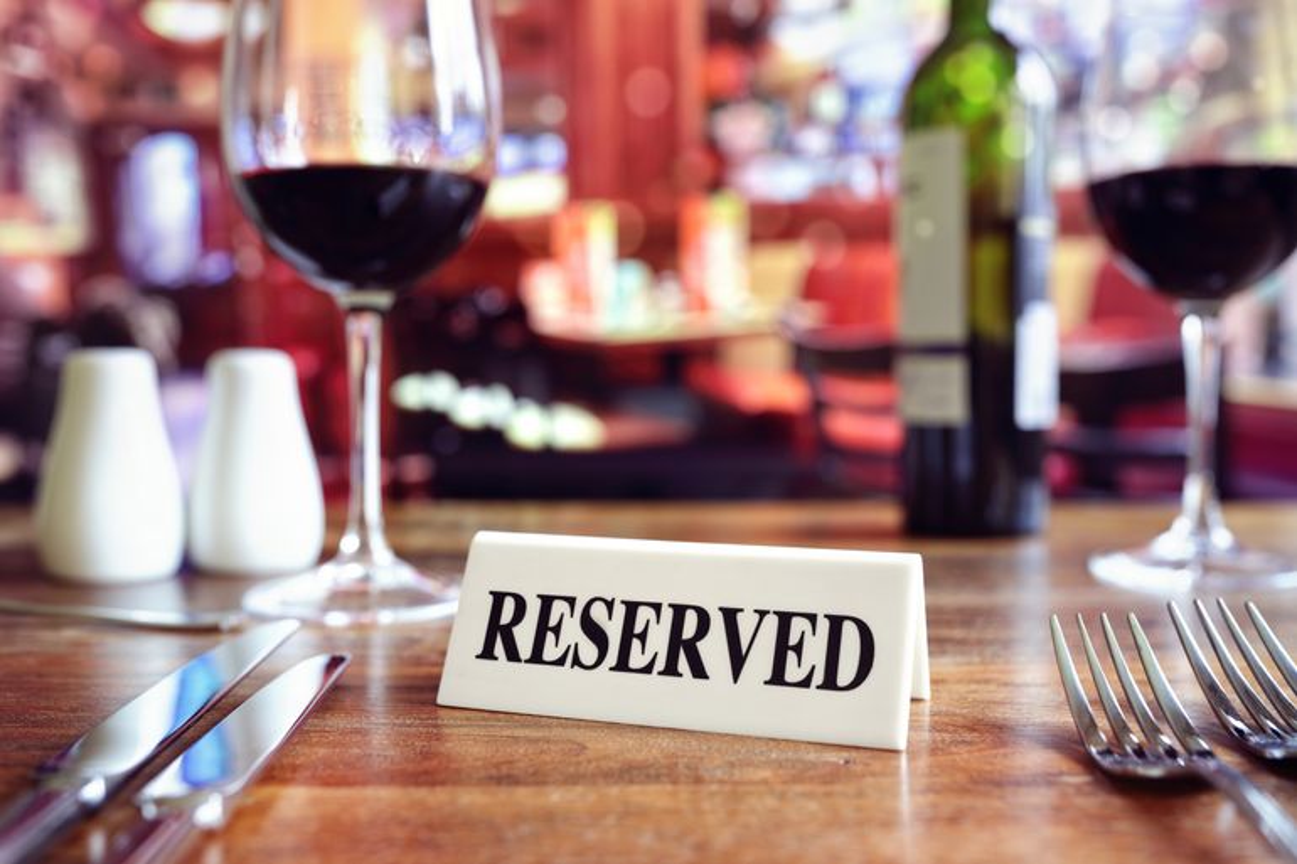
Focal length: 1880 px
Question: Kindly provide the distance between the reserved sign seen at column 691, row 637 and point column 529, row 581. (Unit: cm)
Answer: 4.8

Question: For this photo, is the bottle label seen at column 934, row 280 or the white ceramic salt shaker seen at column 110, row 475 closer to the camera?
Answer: white ceramic salt shaker

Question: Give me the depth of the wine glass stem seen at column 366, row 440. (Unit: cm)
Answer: 61.1

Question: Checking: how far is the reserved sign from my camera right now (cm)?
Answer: 47.4

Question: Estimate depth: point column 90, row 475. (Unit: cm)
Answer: 63.4

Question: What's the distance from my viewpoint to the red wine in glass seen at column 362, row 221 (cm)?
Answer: 61.7

